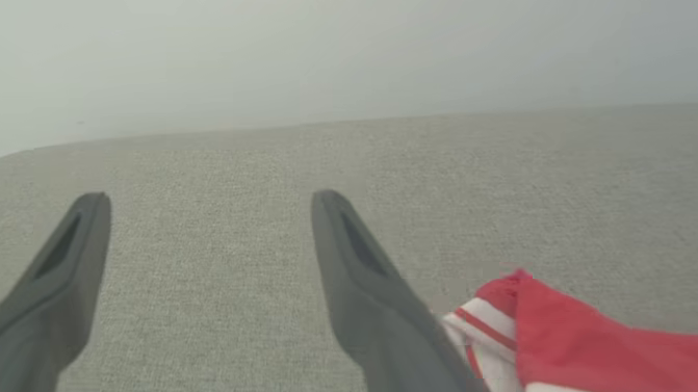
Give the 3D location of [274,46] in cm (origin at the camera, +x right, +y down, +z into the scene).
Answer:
(-9.1, -18.8, 62.6)

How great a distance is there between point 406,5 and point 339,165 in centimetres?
29.9

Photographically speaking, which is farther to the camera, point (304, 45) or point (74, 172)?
point (304, 45)

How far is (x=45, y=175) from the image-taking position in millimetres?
410

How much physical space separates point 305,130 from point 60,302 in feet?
1.284

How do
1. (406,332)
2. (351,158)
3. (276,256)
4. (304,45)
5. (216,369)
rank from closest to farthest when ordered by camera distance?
(406,332) → (216,369) → (276,256) → (351,158) → (304,45)

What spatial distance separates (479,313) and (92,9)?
58.7 centimetres

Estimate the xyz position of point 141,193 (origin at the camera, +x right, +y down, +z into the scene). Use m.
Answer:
(-0.155, -0.001, 0.368)

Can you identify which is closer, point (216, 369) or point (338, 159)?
point (216, 369)

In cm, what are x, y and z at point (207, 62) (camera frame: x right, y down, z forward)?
(-18.0, -17.4, 63.7)

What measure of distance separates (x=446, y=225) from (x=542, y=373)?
0.383 ft

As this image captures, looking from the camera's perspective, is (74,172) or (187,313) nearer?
(187,313)

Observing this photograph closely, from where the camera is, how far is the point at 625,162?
1.250 ft

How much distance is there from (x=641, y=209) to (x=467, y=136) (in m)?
0.131

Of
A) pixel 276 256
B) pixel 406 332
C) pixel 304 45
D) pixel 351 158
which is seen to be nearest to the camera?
pixel 406 332

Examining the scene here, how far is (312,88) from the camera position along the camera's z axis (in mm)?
660

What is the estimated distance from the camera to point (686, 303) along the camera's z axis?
272 millimetres

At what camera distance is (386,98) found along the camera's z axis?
2.197 feet

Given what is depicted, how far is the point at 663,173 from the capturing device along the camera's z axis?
368 mm

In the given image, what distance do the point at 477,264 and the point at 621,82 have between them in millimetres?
483

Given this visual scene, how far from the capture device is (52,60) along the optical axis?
2.057 ft

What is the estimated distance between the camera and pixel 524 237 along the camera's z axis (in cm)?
31.2

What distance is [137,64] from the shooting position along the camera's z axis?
63.5 cm
